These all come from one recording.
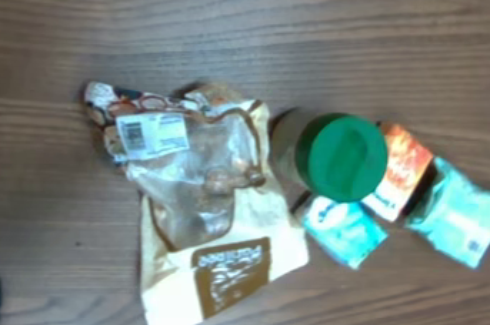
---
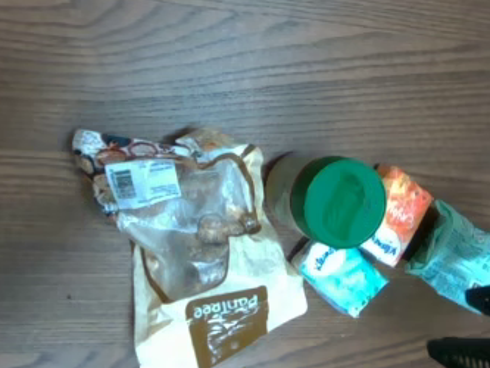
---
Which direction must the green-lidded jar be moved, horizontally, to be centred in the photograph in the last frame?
left
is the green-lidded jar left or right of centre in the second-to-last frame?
right
